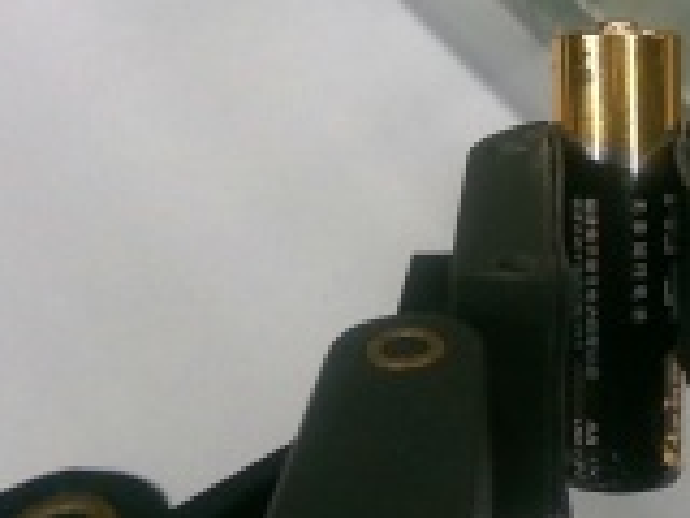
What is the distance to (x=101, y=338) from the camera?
0.191 meters

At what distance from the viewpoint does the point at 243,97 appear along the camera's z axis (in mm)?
193

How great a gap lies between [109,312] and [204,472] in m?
0.037

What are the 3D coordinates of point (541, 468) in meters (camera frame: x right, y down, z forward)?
(0.016, 0.018, 0.078)

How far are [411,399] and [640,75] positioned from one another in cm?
4.0

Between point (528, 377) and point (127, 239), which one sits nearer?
point (528, 377)

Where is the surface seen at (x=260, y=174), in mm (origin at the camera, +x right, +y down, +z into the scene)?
(-15, -16, 187)

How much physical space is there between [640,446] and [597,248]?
21 millimetres

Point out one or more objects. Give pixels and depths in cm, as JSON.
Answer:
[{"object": "black-and-gold battery", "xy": [627, 274], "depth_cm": 9.0}]

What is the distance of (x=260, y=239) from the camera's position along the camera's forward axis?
0.184 m

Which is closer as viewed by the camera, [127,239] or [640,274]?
[640,274]

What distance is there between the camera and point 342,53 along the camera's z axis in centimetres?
18.7

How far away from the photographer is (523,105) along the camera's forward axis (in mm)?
172

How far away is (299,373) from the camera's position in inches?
6.93

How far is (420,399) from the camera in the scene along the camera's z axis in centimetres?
6.8

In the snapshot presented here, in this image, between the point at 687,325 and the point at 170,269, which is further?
the point at 170,269

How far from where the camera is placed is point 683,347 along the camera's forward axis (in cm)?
8.9

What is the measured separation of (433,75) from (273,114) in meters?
0.032
